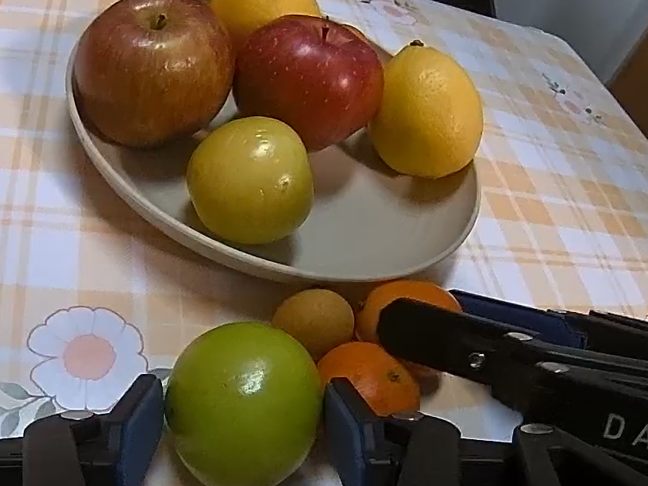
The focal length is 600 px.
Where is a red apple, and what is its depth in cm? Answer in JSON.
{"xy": [152, 57], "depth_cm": 20.8}
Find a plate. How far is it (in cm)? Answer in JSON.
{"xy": [377, 225], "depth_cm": 26.3}
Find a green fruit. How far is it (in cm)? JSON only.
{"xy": [244, 387], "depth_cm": 14.1}
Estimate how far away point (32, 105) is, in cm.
25.3
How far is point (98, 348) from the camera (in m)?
0.193
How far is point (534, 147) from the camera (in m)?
0.366
